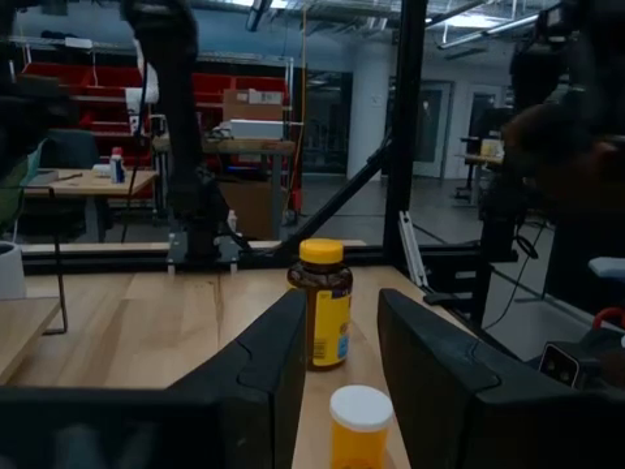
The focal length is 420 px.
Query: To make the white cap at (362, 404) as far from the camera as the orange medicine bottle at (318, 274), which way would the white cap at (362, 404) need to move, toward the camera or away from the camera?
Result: away from the camera
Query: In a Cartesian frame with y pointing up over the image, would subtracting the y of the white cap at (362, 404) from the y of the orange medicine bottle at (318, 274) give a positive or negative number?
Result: positive
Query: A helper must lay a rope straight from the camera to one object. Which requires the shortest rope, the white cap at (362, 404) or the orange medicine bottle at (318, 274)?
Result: the white cap
